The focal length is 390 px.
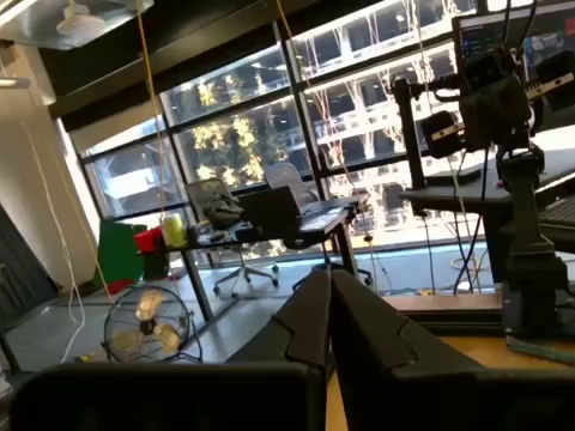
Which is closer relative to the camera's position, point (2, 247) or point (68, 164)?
point (2, 247)

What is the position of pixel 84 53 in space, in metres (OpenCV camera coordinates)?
(-2.179, -1.741, 4.155)

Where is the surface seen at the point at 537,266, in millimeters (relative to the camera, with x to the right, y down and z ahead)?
(420, 86, 644)

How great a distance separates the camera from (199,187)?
132.52 inches

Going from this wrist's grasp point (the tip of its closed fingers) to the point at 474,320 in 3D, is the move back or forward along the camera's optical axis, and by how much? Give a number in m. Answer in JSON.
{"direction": "forward", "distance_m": 0.659}

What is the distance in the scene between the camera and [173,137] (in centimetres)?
427.6

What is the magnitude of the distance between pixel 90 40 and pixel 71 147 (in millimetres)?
1419

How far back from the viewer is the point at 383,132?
336.3 centimetres

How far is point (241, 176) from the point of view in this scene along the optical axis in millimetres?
4064

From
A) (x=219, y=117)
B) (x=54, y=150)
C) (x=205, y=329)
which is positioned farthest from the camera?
(x=54, y=150)

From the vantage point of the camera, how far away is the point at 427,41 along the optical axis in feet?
10.003

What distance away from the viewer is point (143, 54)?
386.1 centimetres

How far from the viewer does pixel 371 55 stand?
323.0 centimetres

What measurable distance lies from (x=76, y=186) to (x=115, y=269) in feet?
4.328

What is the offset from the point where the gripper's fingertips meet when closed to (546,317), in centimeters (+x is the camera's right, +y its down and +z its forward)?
(44.5, 16.0, 56.1)

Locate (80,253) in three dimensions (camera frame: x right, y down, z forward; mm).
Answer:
(-2525, 461, 4723)

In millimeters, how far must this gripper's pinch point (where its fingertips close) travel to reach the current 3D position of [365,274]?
3118

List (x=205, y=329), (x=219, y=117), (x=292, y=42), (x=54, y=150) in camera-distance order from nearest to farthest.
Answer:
(x=205, y=329)
(x=292, y=42)
(x=219, y=117)
(x=54, y=150)

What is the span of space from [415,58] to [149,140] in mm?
2904

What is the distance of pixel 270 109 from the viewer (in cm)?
375.7

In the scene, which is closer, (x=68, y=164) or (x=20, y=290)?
(x=20, y=290)

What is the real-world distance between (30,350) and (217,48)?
10.765ft

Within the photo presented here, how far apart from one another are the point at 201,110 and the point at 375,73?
5.980 ft

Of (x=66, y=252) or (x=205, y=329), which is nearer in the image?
(x=205, y=329)

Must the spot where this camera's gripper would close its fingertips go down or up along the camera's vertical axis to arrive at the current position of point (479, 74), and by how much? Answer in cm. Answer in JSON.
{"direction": "up", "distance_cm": 20.7}

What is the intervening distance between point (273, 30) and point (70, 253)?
347.0 centimetres

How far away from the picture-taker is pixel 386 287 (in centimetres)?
284.5
